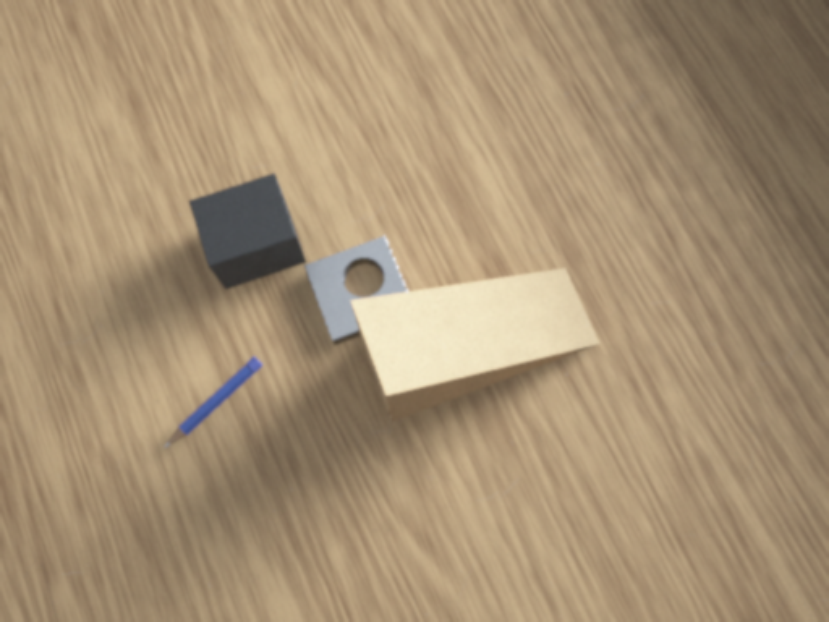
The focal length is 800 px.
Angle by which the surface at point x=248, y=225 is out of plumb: 90°
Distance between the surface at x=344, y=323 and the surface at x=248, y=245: 0.091 m
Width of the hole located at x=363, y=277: 0.032 m
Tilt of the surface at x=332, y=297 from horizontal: 0°
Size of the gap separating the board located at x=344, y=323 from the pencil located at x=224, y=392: 0.055 m
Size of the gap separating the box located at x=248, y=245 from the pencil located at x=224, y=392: 0.060 m
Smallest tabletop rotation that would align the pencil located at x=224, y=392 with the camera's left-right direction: 45°
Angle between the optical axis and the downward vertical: 16°
